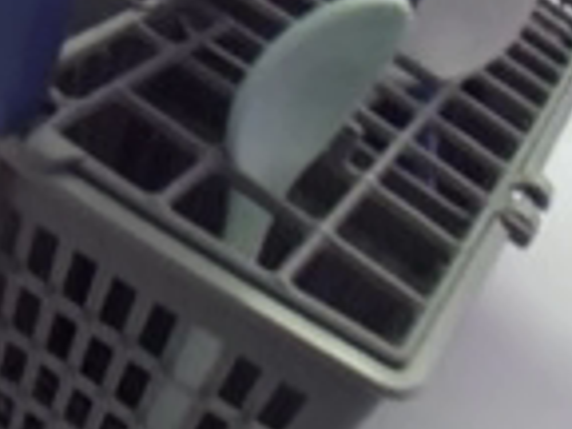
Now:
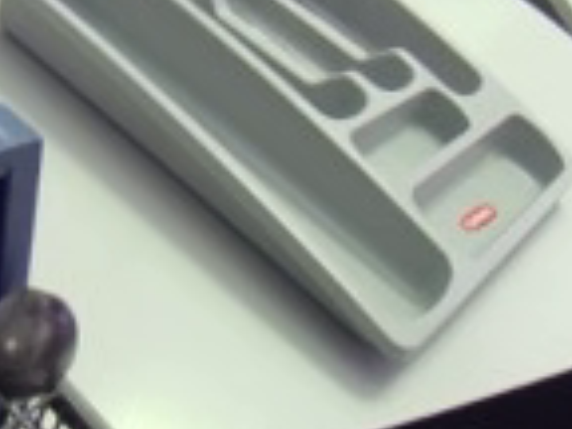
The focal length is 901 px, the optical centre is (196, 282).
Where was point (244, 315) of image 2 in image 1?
hidden
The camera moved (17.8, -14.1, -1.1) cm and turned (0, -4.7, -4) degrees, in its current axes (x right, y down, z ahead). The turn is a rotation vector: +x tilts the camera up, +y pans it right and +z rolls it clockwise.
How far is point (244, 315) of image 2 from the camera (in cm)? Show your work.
Same point in image 1: hidden, so can't triangulate
Depth by eye ≈ 47.6 cm
